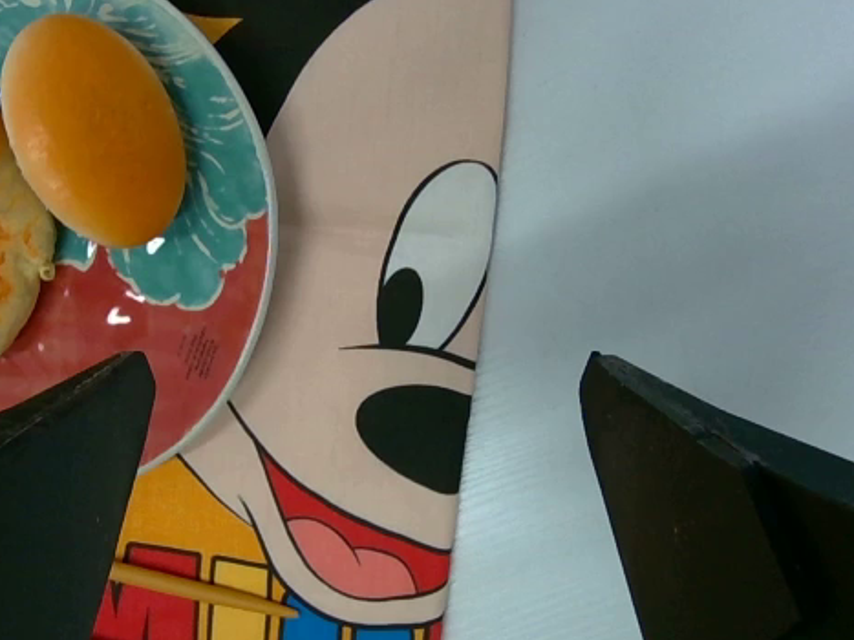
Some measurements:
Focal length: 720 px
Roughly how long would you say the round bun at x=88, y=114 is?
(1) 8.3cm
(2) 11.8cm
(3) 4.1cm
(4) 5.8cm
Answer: 1
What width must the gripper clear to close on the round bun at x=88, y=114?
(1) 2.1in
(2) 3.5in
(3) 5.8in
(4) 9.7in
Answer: 1
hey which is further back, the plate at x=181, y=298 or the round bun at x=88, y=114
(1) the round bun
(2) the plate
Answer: 2
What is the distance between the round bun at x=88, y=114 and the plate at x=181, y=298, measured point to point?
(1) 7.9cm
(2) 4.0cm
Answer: 1
